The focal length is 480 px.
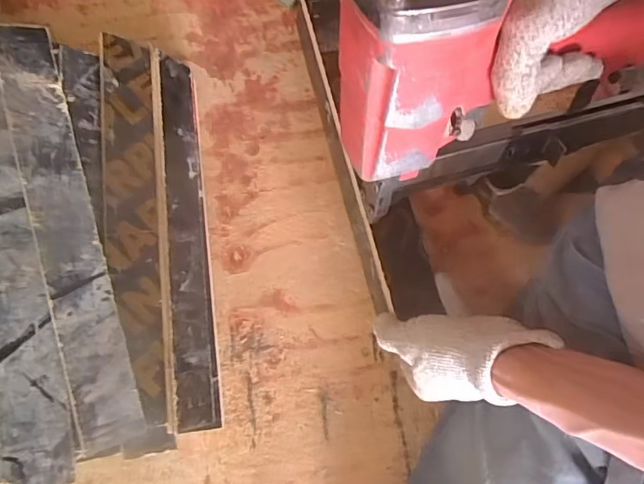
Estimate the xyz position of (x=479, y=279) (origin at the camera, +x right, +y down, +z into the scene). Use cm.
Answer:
(16.6, 4.0, 51.6)

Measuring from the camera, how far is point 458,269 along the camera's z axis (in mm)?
521

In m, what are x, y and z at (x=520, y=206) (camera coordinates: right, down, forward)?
(0.206, -0.037, 0.509)

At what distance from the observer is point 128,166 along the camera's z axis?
0.45 metres

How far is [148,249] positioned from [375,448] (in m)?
0.29

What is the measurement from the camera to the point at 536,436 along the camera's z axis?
0.39 meters

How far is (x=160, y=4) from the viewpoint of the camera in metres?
0.56

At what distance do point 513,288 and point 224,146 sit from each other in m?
0.34

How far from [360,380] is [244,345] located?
123 millimetres

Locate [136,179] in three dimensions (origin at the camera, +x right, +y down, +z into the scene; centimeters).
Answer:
(-17.3, -5.8, 44.5)

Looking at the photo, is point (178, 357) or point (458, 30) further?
point (178, 357)

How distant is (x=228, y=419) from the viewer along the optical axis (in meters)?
0.48

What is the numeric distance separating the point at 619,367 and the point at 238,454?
340 millimetres

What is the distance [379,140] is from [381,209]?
110 mm

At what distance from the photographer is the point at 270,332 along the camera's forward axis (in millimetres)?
498

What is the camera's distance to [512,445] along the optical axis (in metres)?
0.39

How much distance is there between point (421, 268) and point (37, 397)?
1.106 ft

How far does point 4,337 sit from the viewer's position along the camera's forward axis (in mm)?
368

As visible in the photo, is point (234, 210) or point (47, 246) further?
point (234, 210)

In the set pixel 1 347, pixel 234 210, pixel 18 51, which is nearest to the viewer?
pixel 1 347

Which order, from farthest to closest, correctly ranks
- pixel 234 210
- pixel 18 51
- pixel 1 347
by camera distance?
1. pixel 234 210
2. pixel 18 51
3. pixel 1 347

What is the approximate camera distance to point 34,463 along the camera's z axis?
35.8cm

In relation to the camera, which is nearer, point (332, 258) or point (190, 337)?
point (190, 337)
